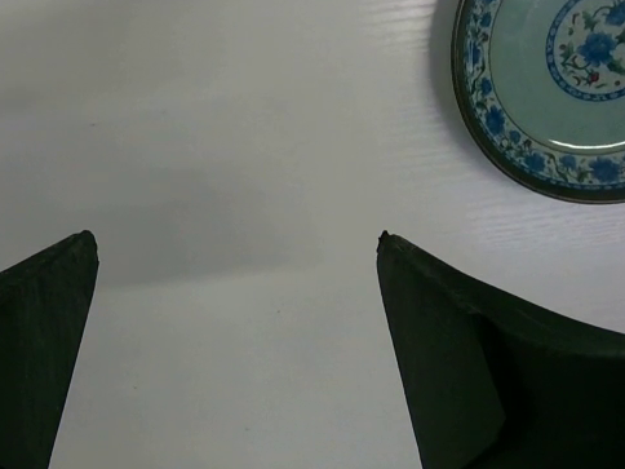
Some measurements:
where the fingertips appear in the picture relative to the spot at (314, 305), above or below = Above.
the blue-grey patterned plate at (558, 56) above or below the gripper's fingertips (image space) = Above.
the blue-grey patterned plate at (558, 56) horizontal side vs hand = Right.
